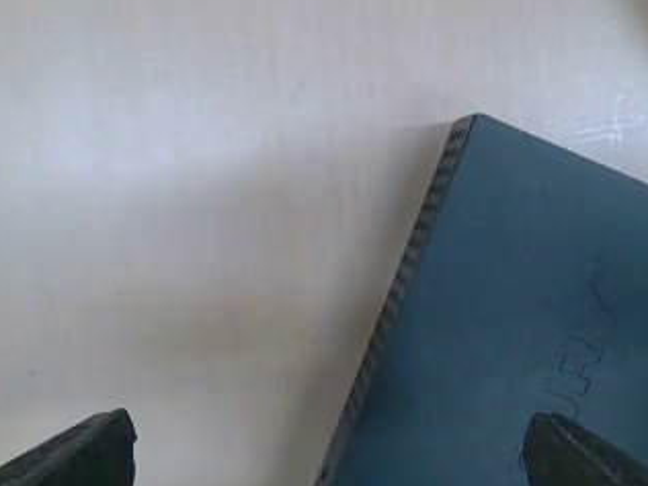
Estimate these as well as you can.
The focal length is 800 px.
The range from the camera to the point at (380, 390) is twenty centimetres.
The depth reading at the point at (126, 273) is twenty-two centimetres.
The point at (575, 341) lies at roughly twenty centimetres from the camera.
